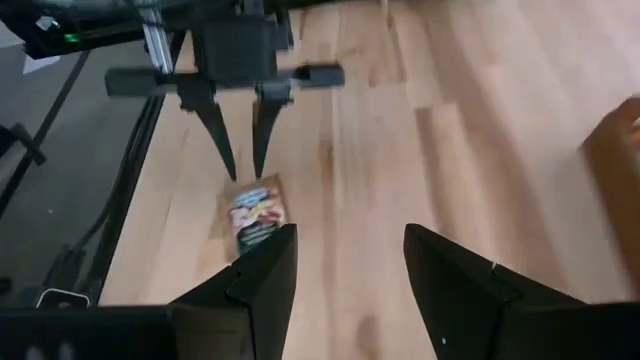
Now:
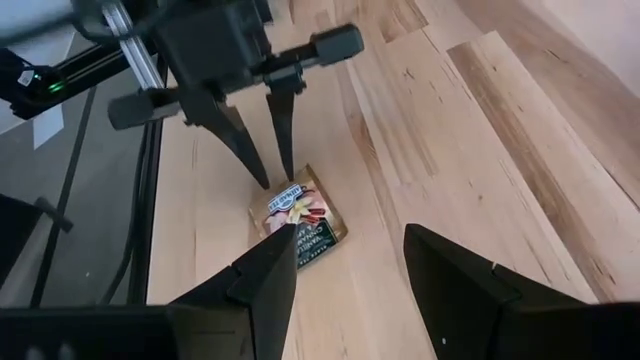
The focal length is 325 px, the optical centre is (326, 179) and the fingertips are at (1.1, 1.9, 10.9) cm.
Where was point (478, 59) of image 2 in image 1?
[435, 124]
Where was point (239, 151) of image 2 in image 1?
[219, 142]
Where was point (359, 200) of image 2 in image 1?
[309, 213]
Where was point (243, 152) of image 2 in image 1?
[222, 144]
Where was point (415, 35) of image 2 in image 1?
[394, 87]
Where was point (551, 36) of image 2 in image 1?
[489, 124]
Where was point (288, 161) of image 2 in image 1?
[259, 164]
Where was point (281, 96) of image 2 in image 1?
[268, 104]
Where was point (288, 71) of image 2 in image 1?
[279, 84]
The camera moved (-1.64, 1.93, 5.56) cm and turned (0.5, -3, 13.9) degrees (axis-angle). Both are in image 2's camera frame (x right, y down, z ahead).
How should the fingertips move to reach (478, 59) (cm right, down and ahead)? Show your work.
Same point in image 1: (435, 124)
Lens distortion: small
Without the rotation = (435, 124) rotated by (-0.5, 3, -13.9) degrees = (437, 99)
Disparity in x = 437 - 478 = -41 px
Pixels from centre = 437 - 326 = 111 px
Depth = (focal length * move right - pixels from centre * move ahead) / disparity = (325 * (-1.64) - 111 * 5.56) / (-41) = (-533 - 617.16) / (-41) = -1150.16 / (-41) = 28.1 cm
Right of the camera: about 13.2 cm
Down from the camera: about -10.5 cm
From the fingertips = (right, down, depth) - fingertips = (13.2, -10.5, 28.1) - (1.1, 1.9, 10.9) = (12.1, -12.4, 17.2) cm
Between the fingers? no
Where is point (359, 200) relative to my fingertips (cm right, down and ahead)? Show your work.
Same point in image 1: (309, 213)
Lens distortion: small
Without the rotation = (309, 213) rotated by (-0.5, 3, -13.9) degrees = (335, 217)
Disparity in x = 335 - 359 = -24 px
Pixels from centre = 335 - 326 = 9 px
Depth = (focal length * move right - pixels from centre * move ahead) / disparity = (325 * (-1.64) - 9 * 5.56) / (-24) = (-533 - 50.04) / (-24) = -583.04 / (-24) = 24.3 cm
Right of the camera = (x - centre x) * depth / focal length = (359 - 326) * 24.3 / 325 = 2.5 cm
Down from the camera = (y - centre y) * depth / focal length = (200 - 179) * 24.3 / 325 = 1.6 cm
From the fingertips = (right, down, depth) - fingertips = (2.5, 1.6, 24.3) - (1.1, 1.9, 10.9) = (1.4, -0.3, 13.4) cm
Between the fingers? no
